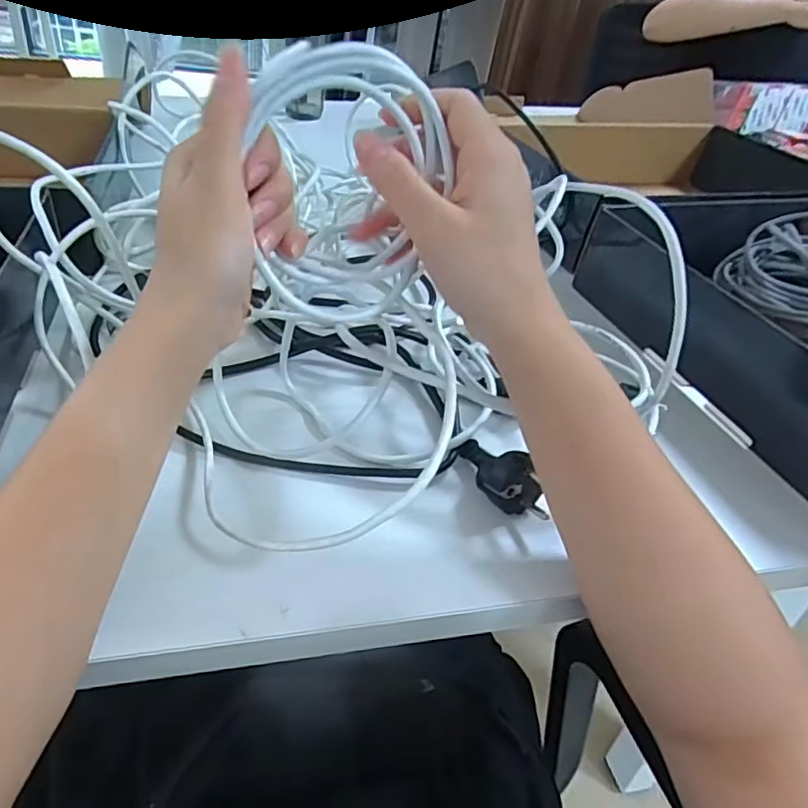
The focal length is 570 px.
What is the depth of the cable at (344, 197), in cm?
26.2
